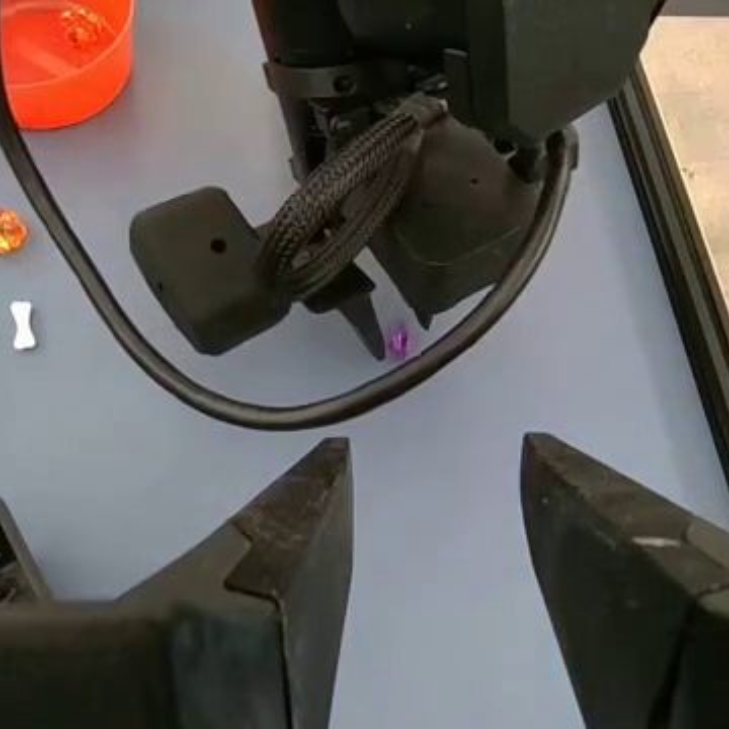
If a left-to-right scan line sweeps across the photo, does it pass the gripper after or before the white bone at (x=23, y=341)? Format: JSON
Answer:
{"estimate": "after"}
As a shutter curtain closes across the frame starting from the left, which is hidden last, the white bone at (x=23, y=341) or the tiny purple trinket at (x=397, y=341)? Format: JSON
Answer:
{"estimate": "the tiny purple trinket"}
